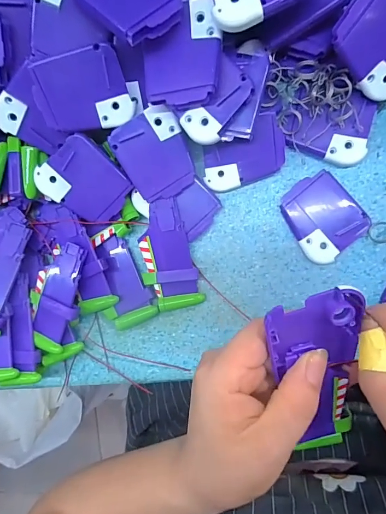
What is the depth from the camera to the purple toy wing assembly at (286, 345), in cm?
20.3
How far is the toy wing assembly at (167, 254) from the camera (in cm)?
28.2
